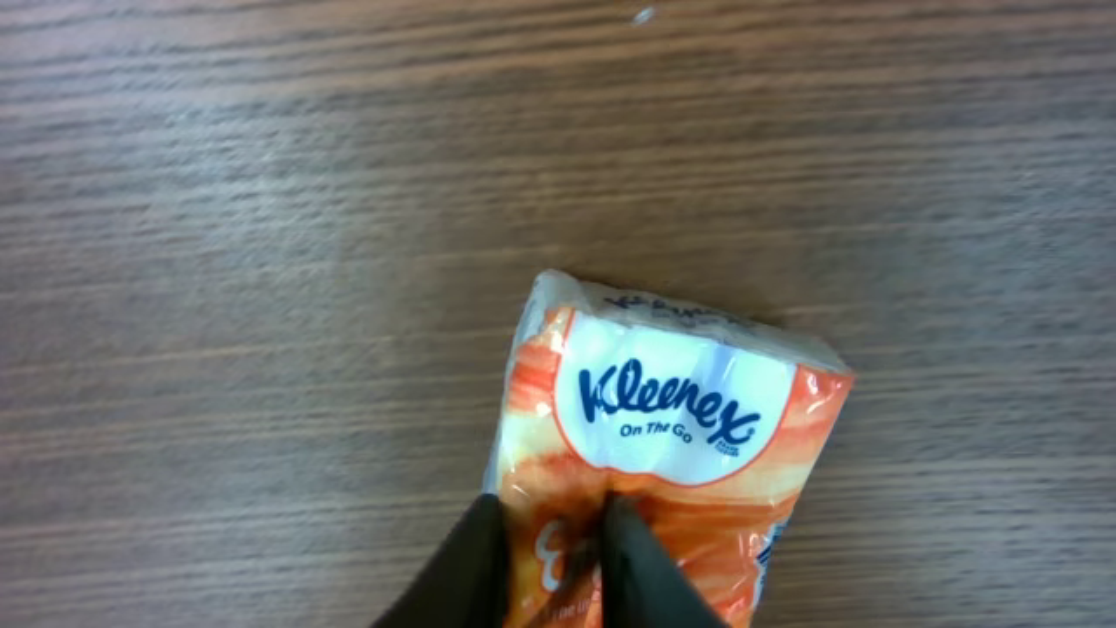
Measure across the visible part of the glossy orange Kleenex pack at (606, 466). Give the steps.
Physical span ≈ 4.9 cm
Edges: (498, 441), (790, 509)
Span in pixels = √((790 − 498)² + (509 − 441)²) = 300 px
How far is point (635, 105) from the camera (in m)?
0.101
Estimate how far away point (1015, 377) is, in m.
0.109
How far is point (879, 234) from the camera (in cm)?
10.4
